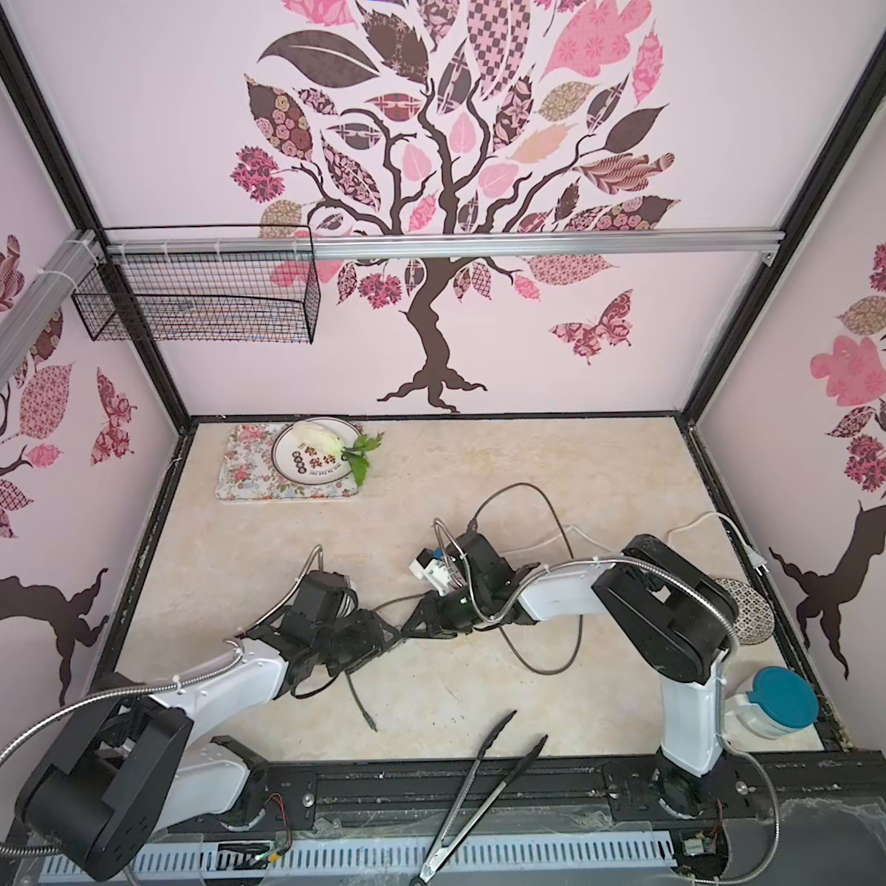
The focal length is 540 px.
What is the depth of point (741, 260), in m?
1.016
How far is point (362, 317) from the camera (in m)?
1.085
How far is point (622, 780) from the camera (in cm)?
75.9
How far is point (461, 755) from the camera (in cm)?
79.2
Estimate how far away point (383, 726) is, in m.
0.821
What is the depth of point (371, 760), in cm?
80.0
